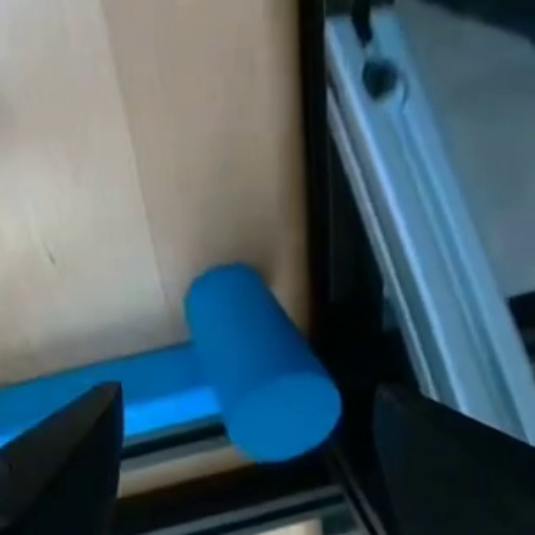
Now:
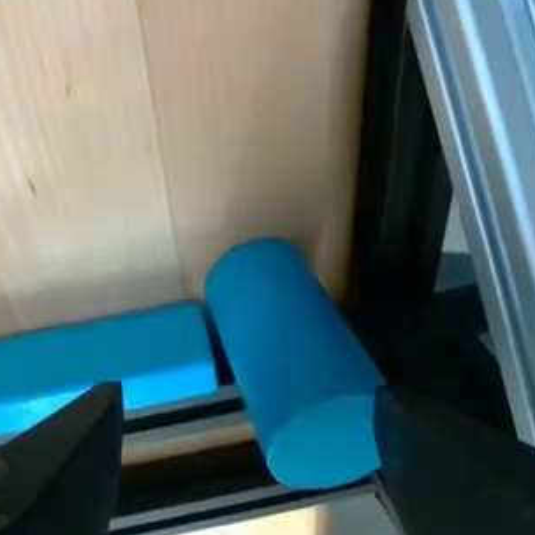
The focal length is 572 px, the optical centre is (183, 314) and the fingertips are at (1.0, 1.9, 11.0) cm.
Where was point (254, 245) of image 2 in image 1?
[219, 271]
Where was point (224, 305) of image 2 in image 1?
[198, 321]
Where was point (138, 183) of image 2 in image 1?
[132, 252]
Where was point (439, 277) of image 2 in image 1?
[383, 319]
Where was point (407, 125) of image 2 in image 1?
[336, 194]
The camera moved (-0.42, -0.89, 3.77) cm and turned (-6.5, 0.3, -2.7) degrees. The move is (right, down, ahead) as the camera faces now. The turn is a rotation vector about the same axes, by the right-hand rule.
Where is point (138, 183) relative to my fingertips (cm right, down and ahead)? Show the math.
In image 1: (132, 252)
Lens distortion: small
Without the rotation = (132, 252) rotated by (6.5, -0.3, 2.7) degrees = (133, 183)
Shift in x = 133 − 138 = -5 px, too small to triangulate
Depth ≈ 14.5 cm
Right of the camera = (x − centre x) × depth / focal length = (138 − 183) × 14.5 / 572 = -1.1 cm
Down from the camera = (y − centre y) × depth / focal length = (183 − 314) × 14.5 / 572 = -3.3 cm
Offset = (right, down, depth) − fingertips = (-1.1, -3.3, 14.5) − (1.0, 1.9, 11.0) = (-2.1, -5.2, 3.5) cm
If I closed now, would that point be between the fingertips? no
